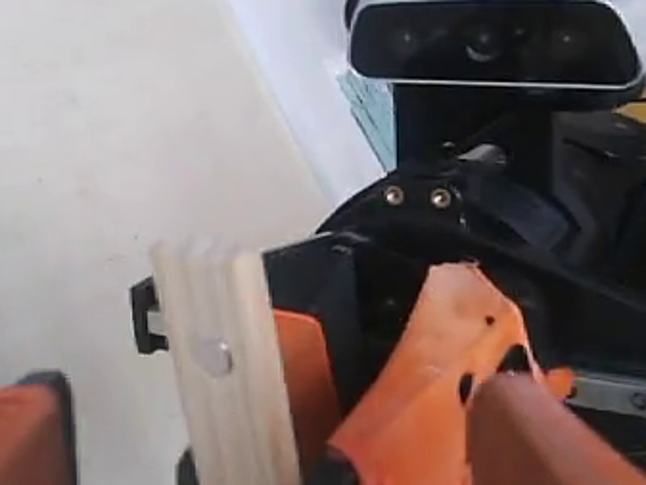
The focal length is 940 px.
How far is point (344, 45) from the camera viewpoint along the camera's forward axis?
42.90 inches

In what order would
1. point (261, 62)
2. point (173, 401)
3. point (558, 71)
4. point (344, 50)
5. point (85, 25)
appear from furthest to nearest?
point (344, 50) > point (261, 62) > point (85, 25) > point (173, 401) > point (558, 71)

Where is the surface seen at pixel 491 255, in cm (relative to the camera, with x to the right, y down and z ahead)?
(4.0, 0.3, 22.5)

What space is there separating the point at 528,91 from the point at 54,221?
30.6 cm

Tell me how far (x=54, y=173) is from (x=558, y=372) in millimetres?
352

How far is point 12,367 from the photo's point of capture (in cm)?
41.5

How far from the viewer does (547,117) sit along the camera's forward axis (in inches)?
10.01

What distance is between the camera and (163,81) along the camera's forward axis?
65.8cm

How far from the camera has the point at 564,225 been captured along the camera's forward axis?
0.826 ft

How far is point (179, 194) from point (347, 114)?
1.361ft

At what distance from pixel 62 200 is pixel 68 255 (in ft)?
0.11

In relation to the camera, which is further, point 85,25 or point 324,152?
point 324,152

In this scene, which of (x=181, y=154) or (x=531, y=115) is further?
(x=181, y=154)

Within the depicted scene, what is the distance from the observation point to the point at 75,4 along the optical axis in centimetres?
59.5

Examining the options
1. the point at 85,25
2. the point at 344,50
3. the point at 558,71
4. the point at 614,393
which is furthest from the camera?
the point at 344,50

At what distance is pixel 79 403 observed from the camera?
1.464 feet

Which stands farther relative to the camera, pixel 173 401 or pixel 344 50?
pixel 344 50

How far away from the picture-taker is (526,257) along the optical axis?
222 millimetres

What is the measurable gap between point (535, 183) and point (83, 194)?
32.6 centimetres

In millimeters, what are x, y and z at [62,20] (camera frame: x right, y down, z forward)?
(-162, -138, 574)

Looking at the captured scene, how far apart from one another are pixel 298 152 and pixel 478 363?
650 millimetres

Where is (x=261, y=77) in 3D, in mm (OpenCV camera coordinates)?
(-54, -146, 823)

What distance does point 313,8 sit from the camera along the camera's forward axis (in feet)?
3.43
